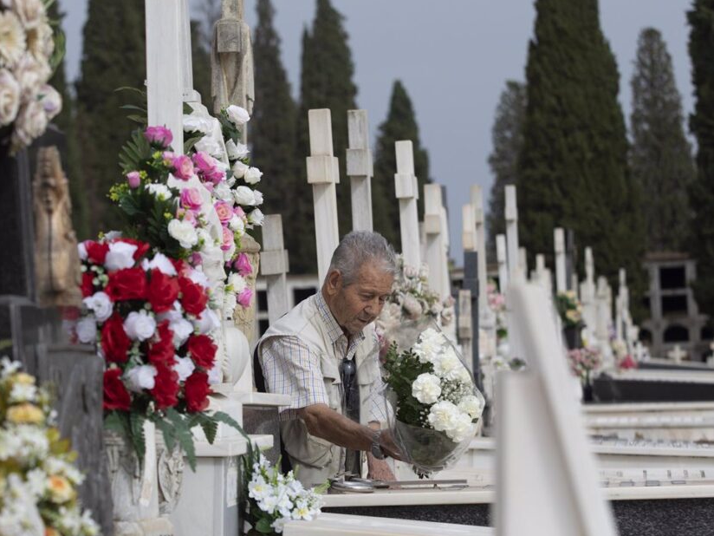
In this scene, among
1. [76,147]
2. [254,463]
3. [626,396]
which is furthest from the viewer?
[76,147]

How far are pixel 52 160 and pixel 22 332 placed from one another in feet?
1.38

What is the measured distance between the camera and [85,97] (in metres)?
41.2

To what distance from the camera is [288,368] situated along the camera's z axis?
5.69 m

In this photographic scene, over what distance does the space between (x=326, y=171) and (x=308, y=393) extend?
1.61 metres

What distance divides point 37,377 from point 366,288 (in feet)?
9.22

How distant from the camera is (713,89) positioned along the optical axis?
4139cm

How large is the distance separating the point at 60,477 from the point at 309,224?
132 ft

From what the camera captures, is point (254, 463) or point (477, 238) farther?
point (477, 238)

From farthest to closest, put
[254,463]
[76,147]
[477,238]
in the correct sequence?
[76,147]
[477,238]
[254,463]

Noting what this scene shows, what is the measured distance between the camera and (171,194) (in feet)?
13.4

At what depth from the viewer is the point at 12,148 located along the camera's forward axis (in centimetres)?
311

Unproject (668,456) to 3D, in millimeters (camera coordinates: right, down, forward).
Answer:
(1536, 929, 7307)

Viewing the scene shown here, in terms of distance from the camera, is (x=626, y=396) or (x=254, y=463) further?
(x=626, y=396)

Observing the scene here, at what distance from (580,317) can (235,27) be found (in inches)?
594

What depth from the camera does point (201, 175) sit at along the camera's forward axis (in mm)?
4765

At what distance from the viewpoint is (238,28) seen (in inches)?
237

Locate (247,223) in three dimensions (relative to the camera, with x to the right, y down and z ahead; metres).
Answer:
(-0.40, -0.16, 5.44)

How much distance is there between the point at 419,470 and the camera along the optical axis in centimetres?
535

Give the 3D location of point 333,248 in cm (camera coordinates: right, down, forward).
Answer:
(-11, -9, 701)

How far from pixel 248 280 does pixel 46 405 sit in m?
3.33

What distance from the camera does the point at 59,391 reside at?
125 inches

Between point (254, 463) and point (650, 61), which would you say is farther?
point (650, 61)
